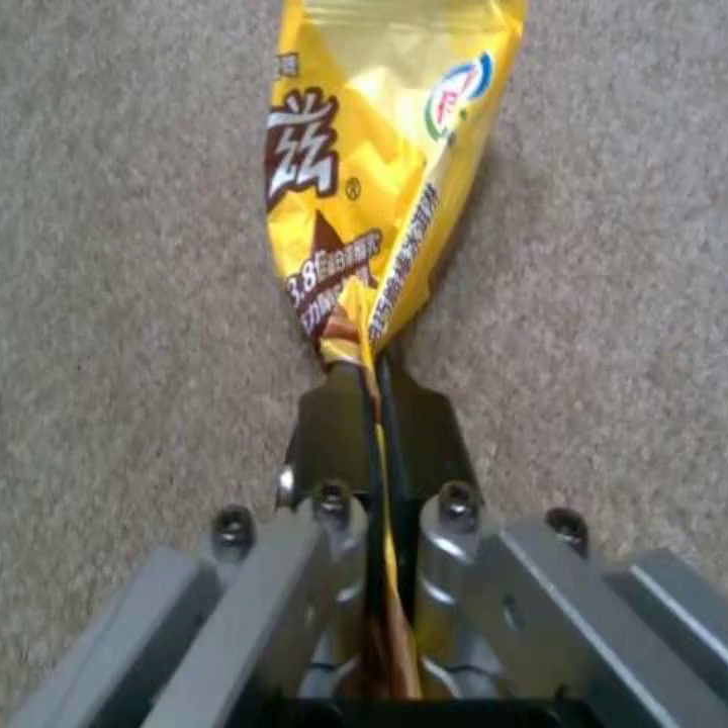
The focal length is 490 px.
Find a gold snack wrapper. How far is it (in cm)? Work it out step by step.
Location: (389, 87)
Edges: (265, 180), (460, 210)
Span in the image = sqrt((460 - 265)^2 + (210 - 180)^2) = 197 px
True span ≈ 5.8 cm
Distance = focal length * true span / span in the image = 490 * 5.8 / 197 = 14.4 cm
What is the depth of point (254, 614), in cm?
6.8
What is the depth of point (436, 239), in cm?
14.0
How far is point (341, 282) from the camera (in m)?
0.14
